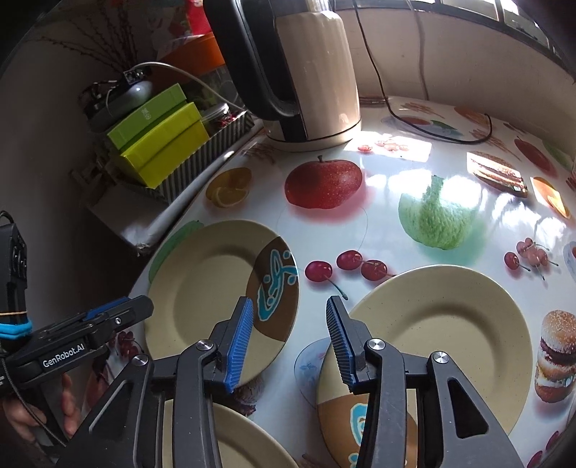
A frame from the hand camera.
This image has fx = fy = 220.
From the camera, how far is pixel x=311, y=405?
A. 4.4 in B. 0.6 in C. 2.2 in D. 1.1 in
A.

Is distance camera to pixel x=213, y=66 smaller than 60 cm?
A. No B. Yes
B.

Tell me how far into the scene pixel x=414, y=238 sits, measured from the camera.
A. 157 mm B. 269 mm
A.

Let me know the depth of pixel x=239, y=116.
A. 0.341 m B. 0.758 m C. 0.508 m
A.

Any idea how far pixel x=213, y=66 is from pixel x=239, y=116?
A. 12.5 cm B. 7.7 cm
A.

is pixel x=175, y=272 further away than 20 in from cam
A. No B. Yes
A.

